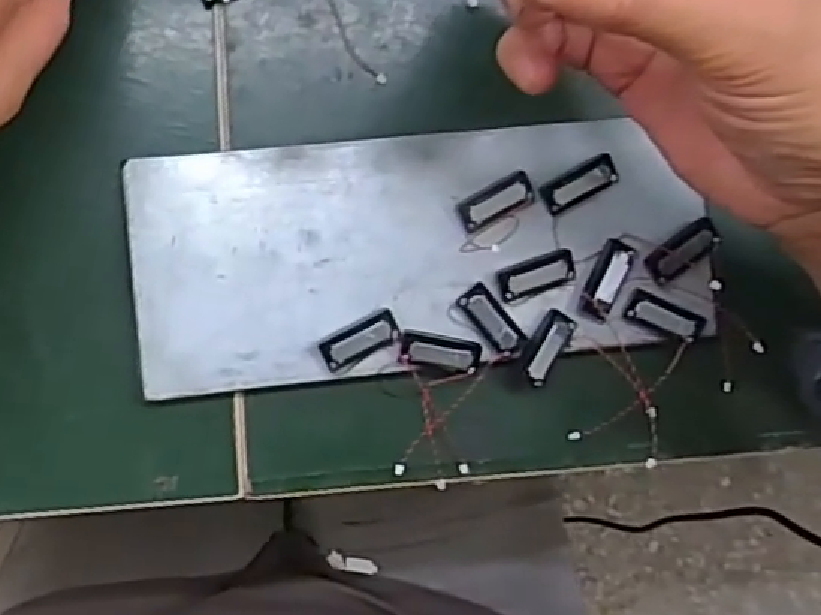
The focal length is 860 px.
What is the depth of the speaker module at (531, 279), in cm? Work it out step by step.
Endpoints: (499, 289), (574, 263)
True size ~ 2.8 cm
Size in the image = sqrt((574 - 499)**2 + (289 - 263)**2) = 79 px
Depth = focal length * true size / size in the image = 860 * 2.8 / 79 = 30.5 cm
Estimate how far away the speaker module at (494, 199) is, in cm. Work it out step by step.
Endpoints: (460, 221), (530, 181)
True size ~ 2.8 cm
Size in the image = sqrt((530 - 460)**2 + (221 - 181)**2) = 81 px
Depth = focal length * true size / size in the image = 860 * 2.8 / 81 = 29.7 cm
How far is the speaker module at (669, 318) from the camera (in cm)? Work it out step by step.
Endpoints: (628, 302), (701, 334)
True size ~ 2.8 cm
Size in the image = sqrt((701 - 628)**2 + (334 - 302)**2) = 80 px
Depth = focal length * true size / size in the image = 860 * 2.8 / 80 = 30.1 cm
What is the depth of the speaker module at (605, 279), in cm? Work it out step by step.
Endpoints: (624, 243), (589, 314)
True size ~ 2.8 cm
Size in the image = sqrt((624 - 589)**2 + (314 - 243)**2) = 79 px
Depth = focal length * true size / size in the image = 860 * 2.8 / 79 = 30.5 cm
